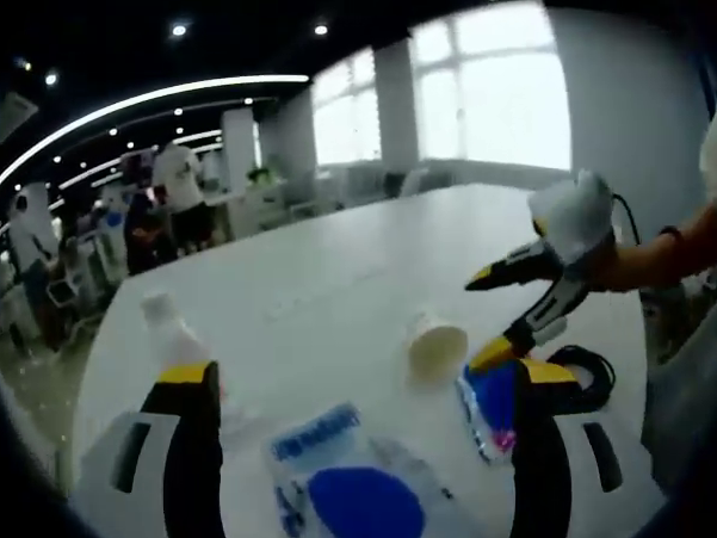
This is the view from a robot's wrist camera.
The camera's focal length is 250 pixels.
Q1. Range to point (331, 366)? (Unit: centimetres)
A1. 31.0

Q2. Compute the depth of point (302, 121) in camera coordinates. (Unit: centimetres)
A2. 415.1

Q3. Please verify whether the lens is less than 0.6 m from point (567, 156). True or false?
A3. False.

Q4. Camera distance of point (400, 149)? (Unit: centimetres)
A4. 281.1

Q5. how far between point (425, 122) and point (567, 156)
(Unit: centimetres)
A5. 160.1

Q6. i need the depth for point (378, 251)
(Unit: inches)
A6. 26.0

